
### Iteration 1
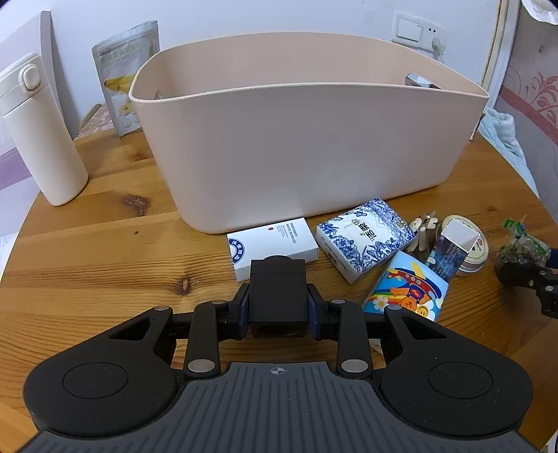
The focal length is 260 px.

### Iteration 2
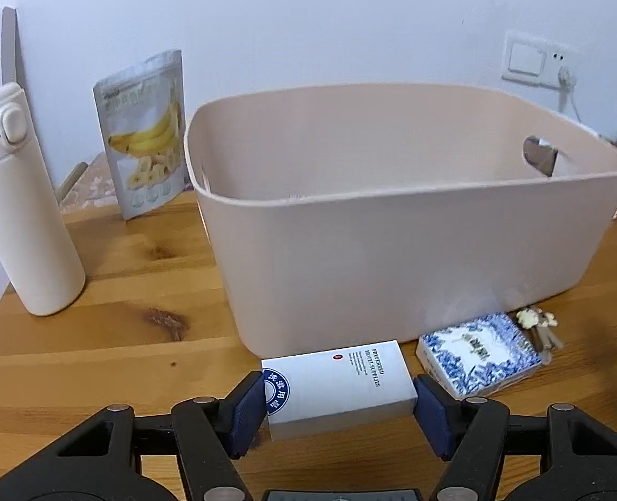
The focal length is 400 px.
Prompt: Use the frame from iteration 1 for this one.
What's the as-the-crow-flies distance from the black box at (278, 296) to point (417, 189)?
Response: Straight line: 181 mm.

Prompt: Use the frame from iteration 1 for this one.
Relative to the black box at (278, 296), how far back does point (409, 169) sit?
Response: About 63 mm further away.

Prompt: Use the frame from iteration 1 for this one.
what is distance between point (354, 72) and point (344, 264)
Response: It's about 279 mm.

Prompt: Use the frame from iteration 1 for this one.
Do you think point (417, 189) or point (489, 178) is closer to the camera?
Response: Point (417, 189), by the look of it.

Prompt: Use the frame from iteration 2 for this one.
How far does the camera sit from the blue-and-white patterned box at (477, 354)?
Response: I'd estimate 204 mm.

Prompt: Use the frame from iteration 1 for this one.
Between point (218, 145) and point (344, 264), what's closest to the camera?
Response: Closer: point (218, 145)

